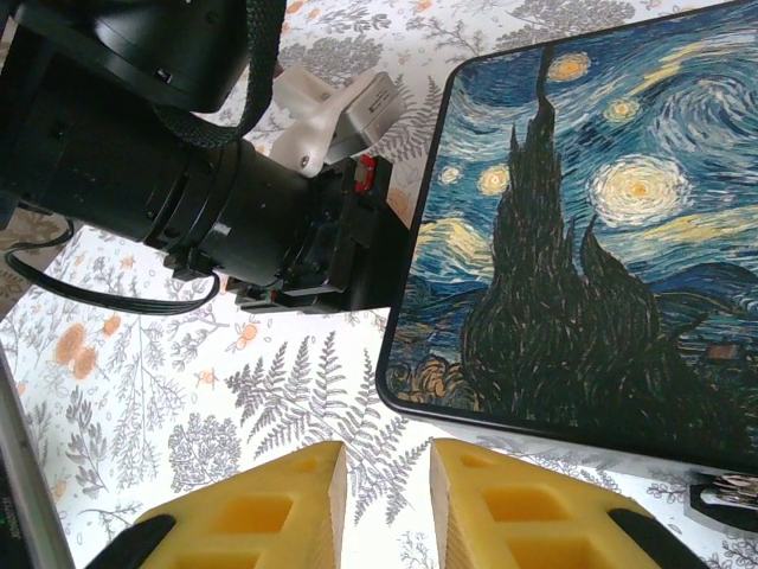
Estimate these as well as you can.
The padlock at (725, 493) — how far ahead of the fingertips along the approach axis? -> Around 3.0 cm.
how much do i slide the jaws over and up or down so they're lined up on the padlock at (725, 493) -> 10.5 cm right; 4.6 cm down.
